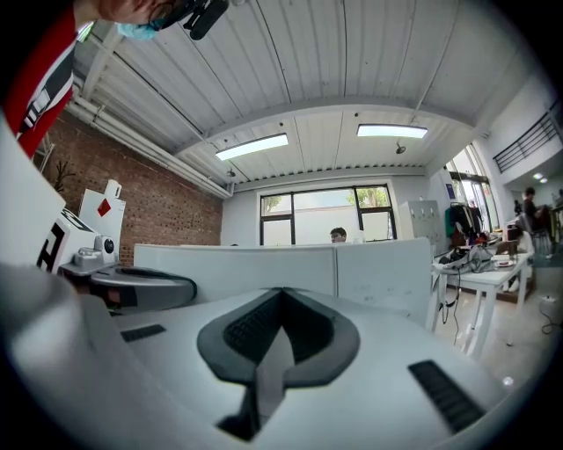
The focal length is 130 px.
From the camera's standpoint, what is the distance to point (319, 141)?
2.13m

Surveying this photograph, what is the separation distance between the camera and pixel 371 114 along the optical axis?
1452 mm

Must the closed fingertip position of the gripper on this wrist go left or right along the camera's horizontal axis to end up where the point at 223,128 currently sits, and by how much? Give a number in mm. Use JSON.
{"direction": "left", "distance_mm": 859}

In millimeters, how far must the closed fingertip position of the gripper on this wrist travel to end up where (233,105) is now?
2225

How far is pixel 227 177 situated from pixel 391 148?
12.889 ft

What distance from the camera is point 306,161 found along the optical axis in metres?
2.72

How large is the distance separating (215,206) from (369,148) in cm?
402.5

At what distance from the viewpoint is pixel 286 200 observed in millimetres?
3501

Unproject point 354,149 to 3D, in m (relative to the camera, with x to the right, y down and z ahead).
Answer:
(1.454, -1.480, 2.271)

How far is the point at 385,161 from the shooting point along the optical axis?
2.48 m

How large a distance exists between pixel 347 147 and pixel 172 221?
12.331ft

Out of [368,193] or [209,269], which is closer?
[209,269]

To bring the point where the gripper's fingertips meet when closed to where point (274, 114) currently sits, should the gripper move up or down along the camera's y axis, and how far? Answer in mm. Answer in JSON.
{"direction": "up", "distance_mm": 1479}

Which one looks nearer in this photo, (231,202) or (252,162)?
(252,162)

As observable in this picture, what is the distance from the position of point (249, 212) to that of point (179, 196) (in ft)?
5.82

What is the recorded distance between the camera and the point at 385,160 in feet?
8.03

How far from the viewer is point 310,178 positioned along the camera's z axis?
309.3 cm

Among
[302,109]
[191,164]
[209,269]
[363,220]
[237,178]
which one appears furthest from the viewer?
[237,178]

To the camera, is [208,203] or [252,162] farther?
[208,203]

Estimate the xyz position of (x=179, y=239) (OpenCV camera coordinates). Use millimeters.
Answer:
(-2112, 333, 2360)

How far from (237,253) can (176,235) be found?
3017 mm

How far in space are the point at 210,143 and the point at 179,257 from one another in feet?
8.86

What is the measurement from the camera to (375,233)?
2.80 metres

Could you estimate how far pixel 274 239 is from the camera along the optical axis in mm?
3441

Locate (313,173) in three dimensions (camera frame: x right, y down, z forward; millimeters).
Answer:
(786, -1227, 3094)

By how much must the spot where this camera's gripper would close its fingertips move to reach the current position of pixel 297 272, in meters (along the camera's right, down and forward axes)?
(0.022, -0.007, 0.013)

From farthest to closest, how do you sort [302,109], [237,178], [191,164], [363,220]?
1. [237,178]
2. [363,220]
3. [191,164]
4. [302,109]
